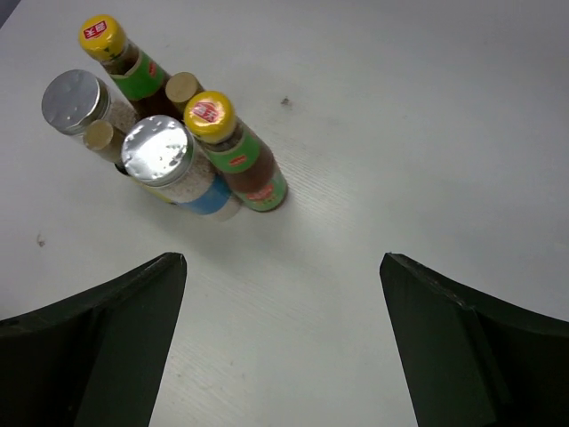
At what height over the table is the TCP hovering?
23.3 cm

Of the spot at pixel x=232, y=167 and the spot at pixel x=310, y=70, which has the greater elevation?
the spot at pixel x=232, y=167

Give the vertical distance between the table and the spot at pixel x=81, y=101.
14.6 cm

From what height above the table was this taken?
38.1 cm

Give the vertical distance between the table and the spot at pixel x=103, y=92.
14.1 cm

